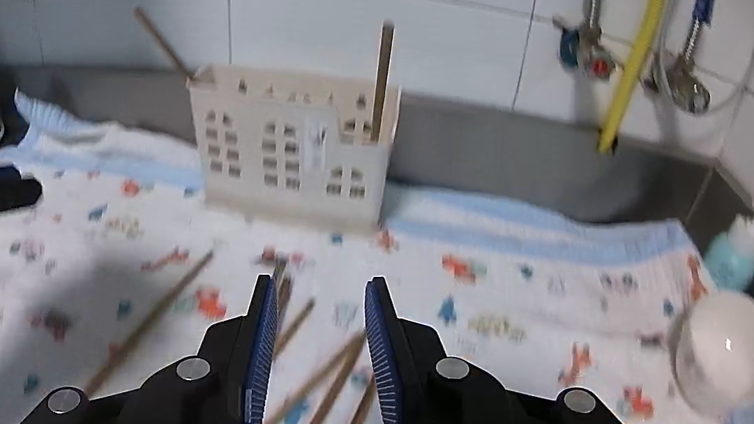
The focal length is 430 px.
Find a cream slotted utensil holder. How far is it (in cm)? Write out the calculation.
Location: (294, 154)
Edge pixels: (196, 137), (388, 157)
Size in the image = √((388 − 196)² + (157 − 137)²) = 193 px
Real size ≈ 18.7 cm
Distance = focal length × real size / size in the image = 430 × 18.7 / 193 = 41.7 cm
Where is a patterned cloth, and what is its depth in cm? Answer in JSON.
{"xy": [514, 300], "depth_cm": 35.7}
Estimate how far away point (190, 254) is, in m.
0.397
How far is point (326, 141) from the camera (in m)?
0.373
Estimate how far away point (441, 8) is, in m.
0.407
